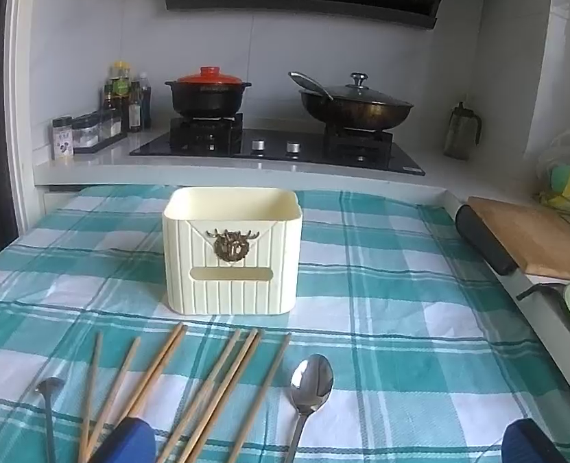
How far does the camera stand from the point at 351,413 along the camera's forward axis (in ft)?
1.196

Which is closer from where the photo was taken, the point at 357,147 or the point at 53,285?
the point at 53,285

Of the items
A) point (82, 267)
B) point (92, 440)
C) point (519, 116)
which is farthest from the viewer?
point (519, 116)

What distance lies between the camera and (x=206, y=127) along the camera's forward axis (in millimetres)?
1159

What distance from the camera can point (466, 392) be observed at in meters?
0.389

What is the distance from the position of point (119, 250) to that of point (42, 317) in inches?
7.89

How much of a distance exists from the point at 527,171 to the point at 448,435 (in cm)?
86.1

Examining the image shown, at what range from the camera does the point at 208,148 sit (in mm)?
1096

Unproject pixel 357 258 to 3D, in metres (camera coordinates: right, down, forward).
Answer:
(0.117, 0.042, 0.671)

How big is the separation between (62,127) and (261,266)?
802mm

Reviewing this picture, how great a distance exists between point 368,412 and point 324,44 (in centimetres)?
127.5

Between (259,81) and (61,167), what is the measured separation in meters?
0.736

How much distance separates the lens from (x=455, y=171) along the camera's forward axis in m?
1.112

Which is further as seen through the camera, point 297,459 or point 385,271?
point 385,271

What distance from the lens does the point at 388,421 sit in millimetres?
352

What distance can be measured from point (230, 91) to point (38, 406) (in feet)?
3.166

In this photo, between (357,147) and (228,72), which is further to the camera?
(228,72)

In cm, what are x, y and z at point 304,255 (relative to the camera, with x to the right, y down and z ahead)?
(3.2, 3.8, 67.1)

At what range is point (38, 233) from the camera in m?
0.708

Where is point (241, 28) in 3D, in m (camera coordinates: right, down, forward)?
(-0.163, -0.705, 1.336)

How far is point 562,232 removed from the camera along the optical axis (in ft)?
2.185

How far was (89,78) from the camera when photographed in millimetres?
1179

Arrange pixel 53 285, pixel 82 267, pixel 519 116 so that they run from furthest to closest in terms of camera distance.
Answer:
pixel 519 116 → pixel 82 267 → pixel 53 285
